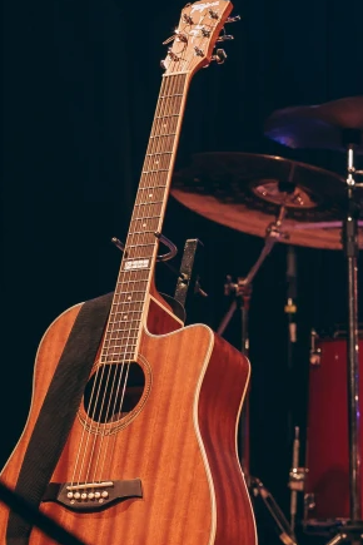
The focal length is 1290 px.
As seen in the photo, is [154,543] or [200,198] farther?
[200,198]

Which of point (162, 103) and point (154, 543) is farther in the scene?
point (162, 103)

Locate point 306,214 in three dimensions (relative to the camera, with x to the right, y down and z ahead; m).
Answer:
(0.38, -0.17, 3.95)

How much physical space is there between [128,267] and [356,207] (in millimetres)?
879

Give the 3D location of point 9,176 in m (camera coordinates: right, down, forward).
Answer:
(-0.55, -0.31, 4.09)

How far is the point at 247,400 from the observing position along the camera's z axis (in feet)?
13.8

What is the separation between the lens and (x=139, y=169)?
4.25 m

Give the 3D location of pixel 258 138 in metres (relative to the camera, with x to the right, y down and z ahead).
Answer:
(0.26, -0.46, 4.45)

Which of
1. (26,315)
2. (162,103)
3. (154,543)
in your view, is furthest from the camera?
(26,315)

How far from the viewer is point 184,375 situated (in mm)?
2904

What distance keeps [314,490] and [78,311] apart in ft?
3.77

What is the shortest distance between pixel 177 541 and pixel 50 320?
4.89 ft

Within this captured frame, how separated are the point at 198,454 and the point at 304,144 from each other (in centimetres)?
139

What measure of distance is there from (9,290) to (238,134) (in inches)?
38.5

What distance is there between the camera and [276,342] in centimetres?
437

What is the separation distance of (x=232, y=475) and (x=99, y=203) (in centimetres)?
149

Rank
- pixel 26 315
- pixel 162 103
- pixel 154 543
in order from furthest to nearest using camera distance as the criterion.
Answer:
1. pixel 26 315
2. pixel 162 103
3. pixel 154 543

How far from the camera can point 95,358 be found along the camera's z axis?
304cm

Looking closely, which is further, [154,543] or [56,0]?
[56,0]

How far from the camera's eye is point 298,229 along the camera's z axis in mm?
3973

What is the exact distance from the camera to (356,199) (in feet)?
12.2

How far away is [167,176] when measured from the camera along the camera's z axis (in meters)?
3.25

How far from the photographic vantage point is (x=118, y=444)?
9.52 ft
